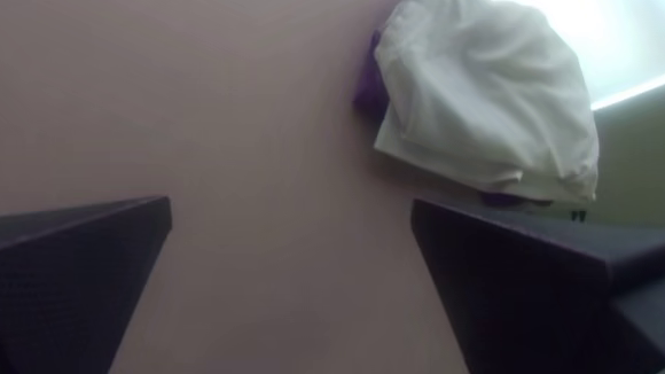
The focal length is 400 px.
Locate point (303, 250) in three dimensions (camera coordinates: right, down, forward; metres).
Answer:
(-0.025, 0.056, 0.343)

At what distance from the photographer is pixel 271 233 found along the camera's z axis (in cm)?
33.4

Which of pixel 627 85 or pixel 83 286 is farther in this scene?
pixel 627 85

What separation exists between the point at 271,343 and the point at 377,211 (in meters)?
0.156

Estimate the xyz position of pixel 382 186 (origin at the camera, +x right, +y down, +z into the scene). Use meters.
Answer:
(0.048, 0.000, 0.377)

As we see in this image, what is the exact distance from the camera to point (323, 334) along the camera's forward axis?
34.4cm

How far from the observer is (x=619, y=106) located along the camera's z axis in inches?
26.15

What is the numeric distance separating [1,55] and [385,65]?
35.2 cm

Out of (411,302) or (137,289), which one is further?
(411,302)

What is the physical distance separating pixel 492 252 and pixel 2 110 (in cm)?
36.5

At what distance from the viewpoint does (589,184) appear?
384 millimetres

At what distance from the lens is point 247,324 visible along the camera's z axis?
32.0cm

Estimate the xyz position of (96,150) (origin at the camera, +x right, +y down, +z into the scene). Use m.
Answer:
(-0.192, -0.022, 0.282)

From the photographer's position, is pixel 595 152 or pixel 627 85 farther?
pixel 627 85

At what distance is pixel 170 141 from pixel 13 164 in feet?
0.476

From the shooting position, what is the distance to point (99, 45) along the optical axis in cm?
28.5

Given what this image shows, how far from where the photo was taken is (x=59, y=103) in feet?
0.885

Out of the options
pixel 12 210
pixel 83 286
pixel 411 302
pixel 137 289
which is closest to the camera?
pixel 83 286

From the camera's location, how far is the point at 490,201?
42.2 cm

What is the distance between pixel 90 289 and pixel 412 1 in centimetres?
34.1

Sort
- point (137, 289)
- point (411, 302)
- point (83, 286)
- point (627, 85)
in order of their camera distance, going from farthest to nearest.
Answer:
point (627, 85), point (411, 302), point (137, 289), point (83, 286)

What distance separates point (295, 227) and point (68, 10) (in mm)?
289

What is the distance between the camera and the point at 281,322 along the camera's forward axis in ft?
1.086
